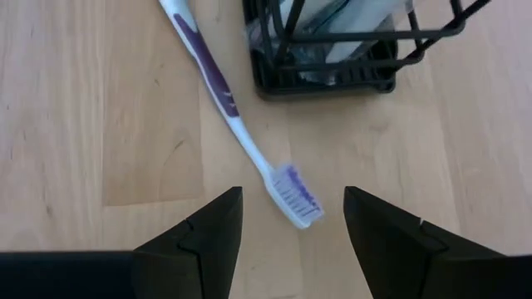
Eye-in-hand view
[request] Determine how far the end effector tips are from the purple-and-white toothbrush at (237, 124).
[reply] ~53 millimeters
